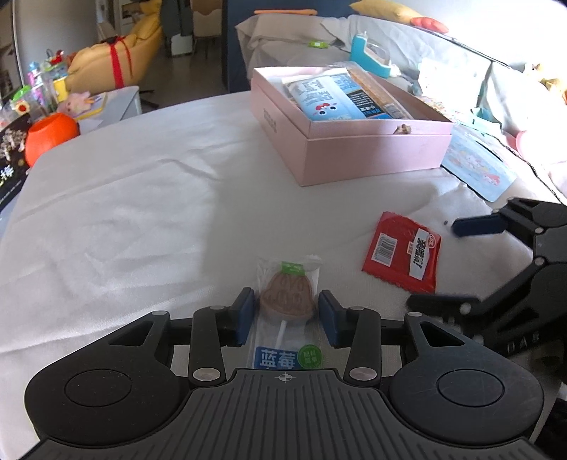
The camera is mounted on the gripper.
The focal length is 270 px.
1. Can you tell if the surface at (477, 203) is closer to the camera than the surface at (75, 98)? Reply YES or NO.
YES
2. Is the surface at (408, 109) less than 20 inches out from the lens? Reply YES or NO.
YES
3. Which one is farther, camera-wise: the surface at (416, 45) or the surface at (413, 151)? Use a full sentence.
Between the surface at (416, 45) and the surface at (413, 151), the one lying at greater depth is the surface at (416, 45).
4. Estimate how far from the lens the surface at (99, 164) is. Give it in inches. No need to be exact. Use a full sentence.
The distance from the camera to the surface at (99, 164) is 10 inches.
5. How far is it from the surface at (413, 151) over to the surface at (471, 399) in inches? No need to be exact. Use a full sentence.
The 3D distance between the surface at (413, 151) and the surface at (471, 399) comes to 11 inches.
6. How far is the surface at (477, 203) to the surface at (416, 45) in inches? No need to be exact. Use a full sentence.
The real-world distance between the surface at (477, 203) and the surface at (416, 45) is approximately 47 inches.
